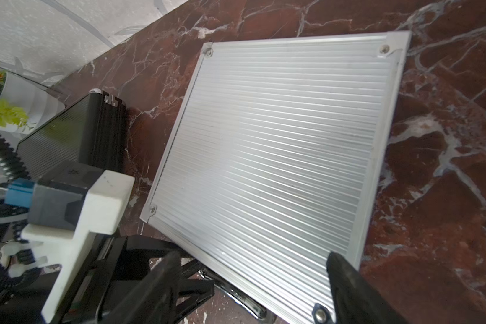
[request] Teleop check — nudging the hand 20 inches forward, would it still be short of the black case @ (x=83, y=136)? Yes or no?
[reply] no
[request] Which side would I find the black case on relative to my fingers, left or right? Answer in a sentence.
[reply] The answer is left.
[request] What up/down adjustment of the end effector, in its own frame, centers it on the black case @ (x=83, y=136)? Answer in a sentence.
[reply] Shift 1.5 inches down.
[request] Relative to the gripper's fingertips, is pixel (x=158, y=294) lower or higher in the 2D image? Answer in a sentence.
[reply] In the 2D image, pixel (x=158, y=294) appears lower than the gripper's fingertips.
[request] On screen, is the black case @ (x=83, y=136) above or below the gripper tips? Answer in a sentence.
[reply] In the image, the black case @ (x=83, y=136) is above the gripper tips.
